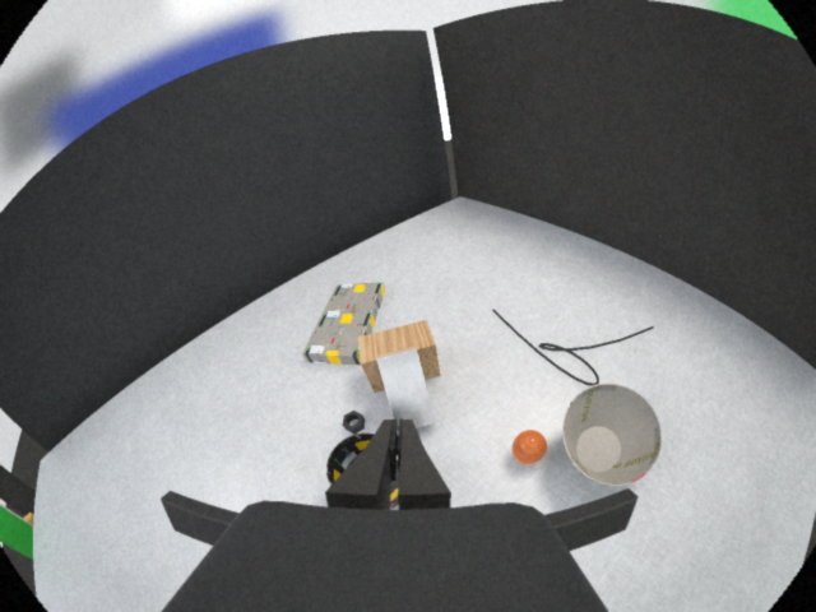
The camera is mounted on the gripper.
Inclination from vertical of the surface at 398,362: 41°
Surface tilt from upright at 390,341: 90°
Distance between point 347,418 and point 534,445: 23.0 centimeters
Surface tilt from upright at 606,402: 32°
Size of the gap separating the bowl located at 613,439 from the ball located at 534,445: 2.1 centimeters
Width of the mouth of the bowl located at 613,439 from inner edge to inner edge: 11.8 centimeters
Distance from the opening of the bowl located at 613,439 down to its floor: 4.9 centimeters
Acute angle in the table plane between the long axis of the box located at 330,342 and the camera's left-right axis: 81°
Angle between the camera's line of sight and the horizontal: 40°
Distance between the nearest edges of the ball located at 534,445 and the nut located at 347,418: 18.3 centimeters
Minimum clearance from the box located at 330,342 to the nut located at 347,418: 8.6 centimeters
